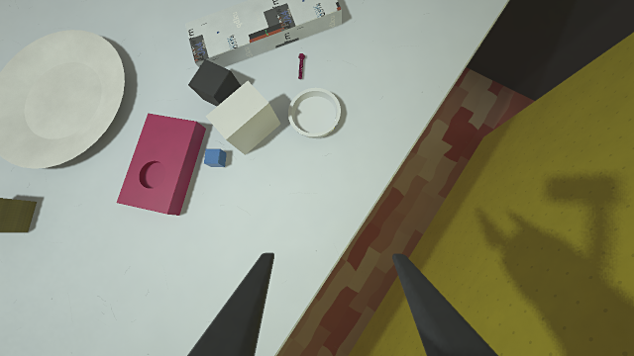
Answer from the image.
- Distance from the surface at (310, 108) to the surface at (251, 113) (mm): 82
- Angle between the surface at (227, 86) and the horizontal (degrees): 89
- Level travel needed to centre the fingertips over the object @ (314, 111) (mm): 159
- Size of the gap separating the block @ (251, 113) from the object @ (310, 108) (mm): 12
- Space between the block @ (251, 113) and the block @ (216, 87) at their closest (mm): 25
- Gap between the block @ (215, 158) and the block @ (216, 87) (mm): 56
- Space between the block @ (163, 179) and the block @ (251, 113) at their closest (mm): 31
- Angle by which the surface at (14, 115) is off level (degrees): 21
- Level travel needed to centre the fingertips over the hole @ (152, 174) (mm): 233
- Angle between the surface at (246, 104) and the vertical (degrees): 90
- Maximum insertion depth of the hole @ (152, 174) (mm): 8
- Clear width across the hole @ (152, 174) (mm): 34
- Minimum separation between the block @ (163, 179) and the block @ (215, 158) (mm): 19
